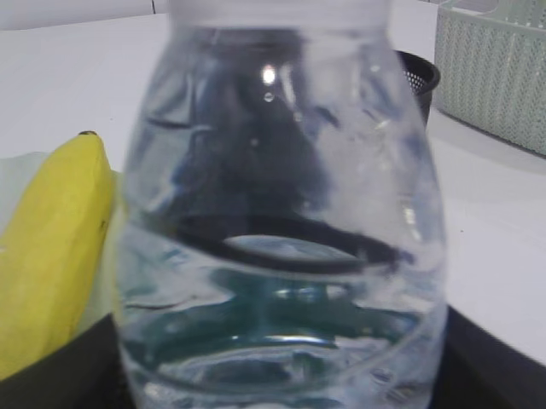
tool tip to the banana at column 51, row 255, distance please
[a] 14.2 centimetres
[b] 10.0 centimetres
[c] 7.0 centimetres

[b]

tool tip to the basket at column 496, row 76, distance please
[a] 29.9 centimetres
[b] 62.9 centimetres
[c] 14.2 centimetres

[a]

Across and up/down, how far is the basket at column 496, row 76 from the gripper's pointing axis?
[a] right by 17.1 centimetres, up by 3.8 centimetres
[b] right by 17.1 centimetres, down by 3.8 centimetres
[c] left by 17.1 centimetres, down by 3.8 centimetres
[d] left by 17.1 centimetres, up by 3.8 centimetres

[a]

